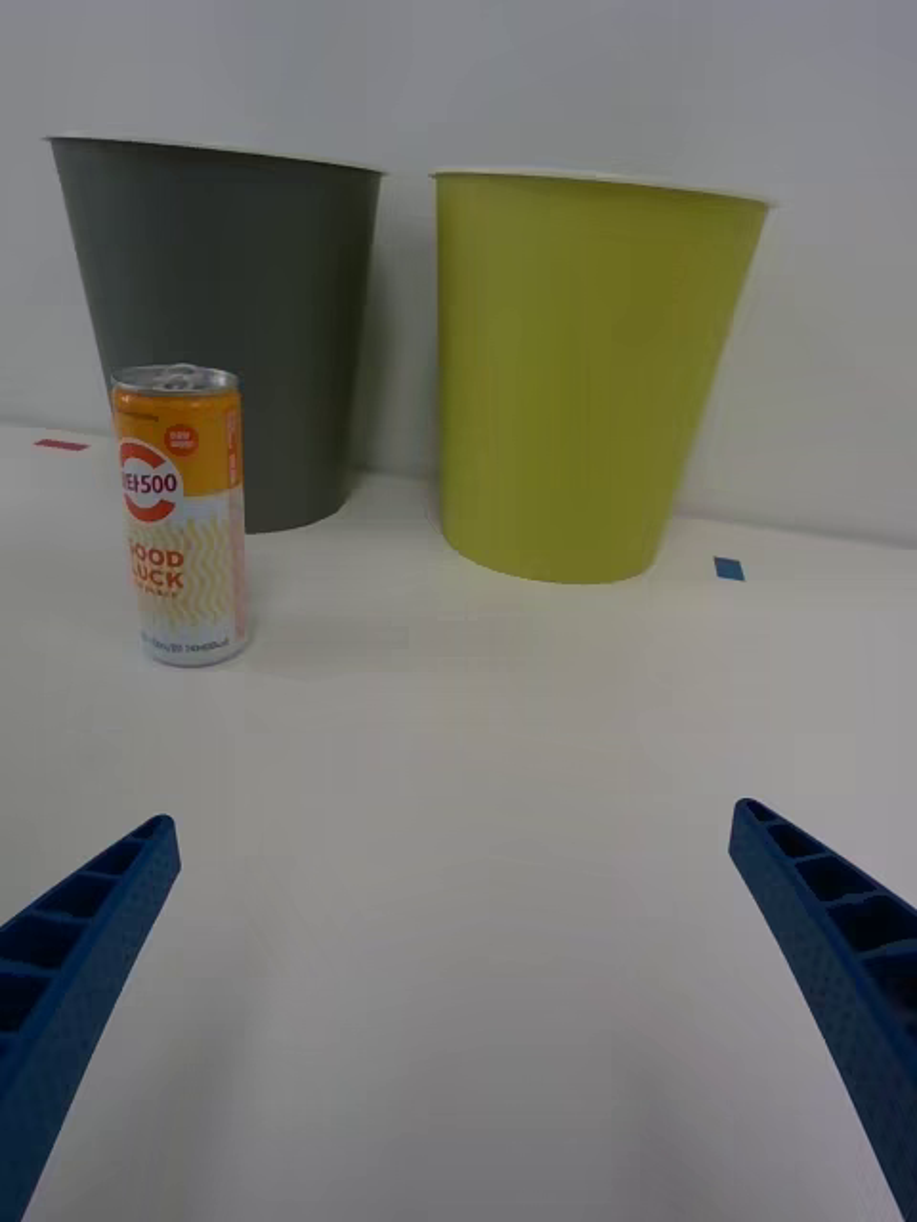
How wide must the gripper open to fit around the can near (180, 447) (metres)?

Looks like 0.050 metres.

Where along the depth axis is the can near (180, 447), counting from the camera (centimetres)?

That's 31.1 centimetres.

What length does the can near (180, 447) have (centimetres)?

close to 13.8 centimetres

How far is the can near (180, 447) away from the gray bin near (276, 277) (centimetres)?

roughly 18.0 centimetres

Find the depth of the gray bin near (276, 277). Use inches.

About 17.2 inches from the camera.

